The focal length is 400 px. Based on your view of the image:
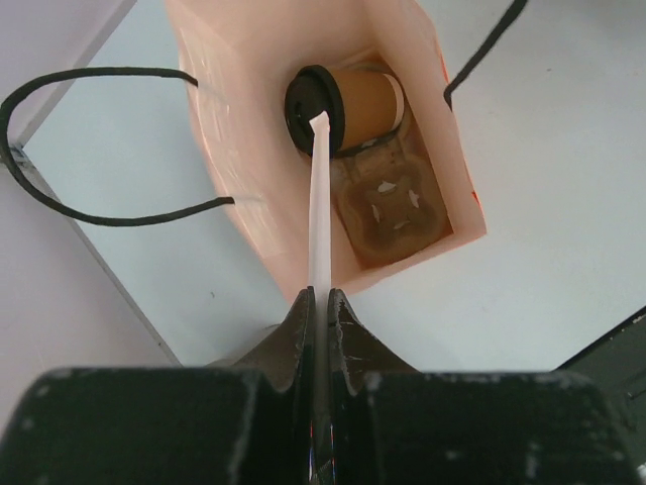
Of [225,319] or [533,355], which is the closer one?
[533,355]

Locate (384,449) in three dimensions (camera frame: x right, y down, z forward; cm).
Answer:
(0.4, 1.6, 3.1)

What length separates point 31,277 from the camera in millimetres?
504

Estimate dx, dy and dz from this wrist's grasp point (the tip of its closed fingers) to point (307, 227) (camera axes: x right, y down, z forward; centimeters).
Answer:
(-1.4, -3.2, 17.3)

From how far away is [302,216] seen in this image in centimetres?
32.6

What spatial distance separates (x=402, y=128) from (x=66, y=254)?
0.503 m

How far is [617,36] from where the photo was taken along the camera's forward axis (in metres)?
0.397

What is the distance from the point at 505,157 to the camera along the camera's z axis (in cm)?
42.8

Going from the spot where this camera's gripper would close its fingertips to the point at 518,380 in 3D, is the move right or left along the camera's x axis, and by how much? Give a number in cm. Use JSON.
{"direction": "right", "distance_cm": 1.8}

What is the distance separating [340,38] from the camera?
371mm

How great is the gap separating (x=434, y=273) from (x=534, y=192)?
13.8cm

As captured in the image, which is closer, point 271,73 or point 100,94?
point 271,73

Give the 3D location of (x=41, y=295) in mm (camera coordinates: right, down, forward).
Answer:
(-364, 64, 499)

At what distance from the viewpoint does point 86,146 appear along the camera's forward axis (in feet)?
1.860

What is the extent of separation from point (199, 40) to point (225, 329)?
0.367 meters

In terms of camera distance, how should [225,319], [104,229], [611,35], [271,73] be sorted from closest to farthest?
[271,73]
[611,35]
[225,319]
[104,229]

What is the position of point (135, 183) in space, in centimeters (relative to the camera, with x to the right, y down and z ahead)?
(-26.7, -8.7, 54.8)

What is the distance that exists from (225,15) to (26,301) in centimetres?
42.6

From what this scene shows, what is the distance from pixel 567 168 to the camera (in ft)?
1.357

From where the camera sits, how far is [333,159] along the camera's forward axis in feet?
1.398

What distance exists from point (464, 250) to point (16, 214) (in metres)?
0.607

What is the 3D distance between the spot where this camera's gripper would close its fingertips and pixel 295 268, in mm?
106

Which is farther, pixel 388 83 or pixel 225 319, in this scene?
pixel 225 319

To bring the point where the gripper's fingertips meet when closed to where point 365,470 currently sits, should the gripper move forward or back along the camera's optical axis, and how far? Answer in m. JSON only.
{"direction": "back", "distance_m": 0.111}

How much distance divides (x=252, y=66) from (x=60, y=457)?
353mm

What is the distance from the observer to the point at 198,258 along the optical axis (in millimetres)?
529

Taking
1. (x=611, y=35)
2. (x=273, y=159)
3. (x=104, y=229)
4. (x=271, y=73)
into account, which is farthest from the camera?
(x=104, y=229)
